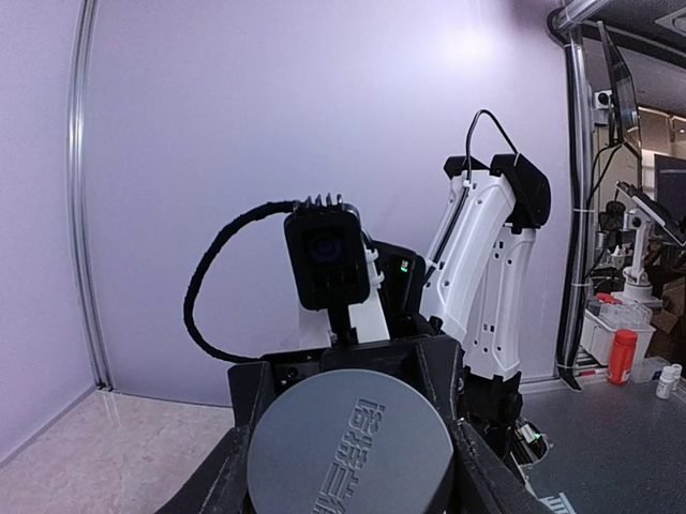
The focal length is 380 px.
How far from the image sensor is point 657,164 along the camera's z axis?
3.209 metres

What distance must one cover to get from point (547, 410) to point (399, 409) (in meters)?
0.650

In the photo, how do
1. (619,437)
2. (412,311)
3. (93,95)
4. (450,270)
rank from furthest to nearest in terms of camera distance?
1. (93,95)
2. (619,437)
3. (450,270)
4. (412,311)

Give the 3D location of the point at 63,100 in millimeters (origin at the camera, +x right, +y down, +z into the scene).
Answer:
(-588, -330, 593)

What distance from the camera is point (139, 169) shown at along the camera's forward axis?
66.1 cm

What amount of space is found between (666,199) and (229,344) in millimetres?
4524

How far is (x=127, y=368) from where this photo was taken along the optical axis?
0.739 metres

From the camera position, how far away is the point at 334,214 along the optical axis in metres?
0.168

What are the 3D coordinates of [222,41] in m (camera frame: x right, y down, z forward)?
(-0.231, -0.410, 0.613)

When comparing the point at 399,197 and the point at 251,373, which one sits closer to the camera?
the point at 251,373

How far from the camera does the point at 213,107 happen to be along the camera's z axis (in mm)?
637

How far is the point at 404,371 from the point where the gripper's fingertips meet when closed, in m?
0.082

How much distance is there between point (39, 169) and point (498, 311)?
814 millimetres

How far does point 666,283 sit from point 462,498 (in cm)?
352.1

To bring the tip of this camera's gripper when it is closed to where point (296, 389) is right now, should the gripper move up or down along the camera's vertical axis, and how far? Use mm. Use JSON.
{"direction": "up", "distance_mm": 18}

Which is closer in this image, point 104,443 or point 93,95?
point 104,443

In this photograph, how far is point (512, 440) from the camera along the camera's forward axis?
1.664 ft

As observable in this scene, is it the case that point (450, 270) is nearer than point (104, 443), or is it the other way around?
point (450, 270)

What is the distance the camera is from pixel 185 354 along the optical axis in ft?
2.376

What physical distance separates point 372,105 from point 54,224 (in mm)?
663

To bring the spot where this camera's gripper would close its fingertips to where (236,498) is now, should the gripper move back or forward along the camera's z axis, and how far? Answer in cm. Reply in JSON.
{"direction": "back", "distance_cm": 2.5}

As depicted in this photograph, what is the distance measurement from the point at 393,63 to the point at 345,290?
1.874ft

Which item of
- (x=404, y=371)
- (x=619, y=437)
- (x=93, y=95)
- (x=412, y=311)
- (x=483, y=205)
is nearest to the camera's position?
(x=404, y=371)

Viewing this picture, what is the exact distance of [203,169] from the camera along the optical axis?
65.8 centimetres

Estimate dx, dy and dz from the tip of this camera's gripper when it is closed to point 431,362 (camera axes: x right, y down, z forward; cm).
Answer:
(3.9, -0.3, 7.2)

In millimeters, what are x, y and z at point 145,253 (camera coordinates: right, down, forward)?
(-399, -9, 690)

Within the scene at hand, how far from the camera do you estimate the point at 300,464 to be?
0.255 ft
